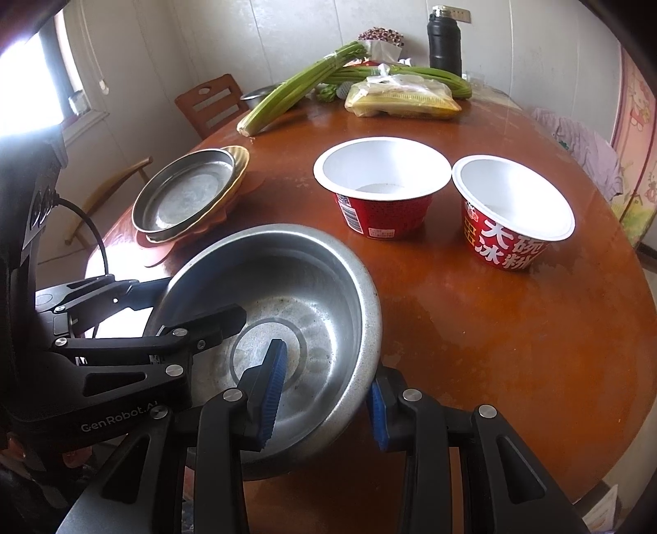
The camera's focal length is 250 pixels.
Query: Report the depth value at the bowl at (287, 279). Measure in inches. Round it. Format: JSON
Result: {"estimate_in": 6}
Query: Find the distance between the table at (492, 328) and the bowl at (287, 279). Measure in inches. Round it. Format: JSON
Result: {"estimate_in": 6}
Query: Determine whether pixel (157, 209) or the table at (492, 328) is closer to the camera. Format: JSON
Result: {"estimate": "table at (492, 328)"}
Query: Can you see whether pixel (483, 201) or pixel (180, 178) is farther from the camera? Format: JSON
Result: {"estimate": "pixel (180, 178)"}
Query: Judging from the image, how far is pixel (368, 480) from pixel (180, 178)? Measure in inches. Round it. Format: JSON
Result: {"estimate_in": 14}
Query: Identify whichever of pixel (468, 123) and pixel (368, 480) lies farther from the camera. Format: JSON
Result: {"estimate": "pixel (468, 123)"}
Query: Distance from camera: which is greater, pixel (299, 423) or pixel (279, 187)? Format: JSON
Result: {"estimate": "pixel (279, 187)"}
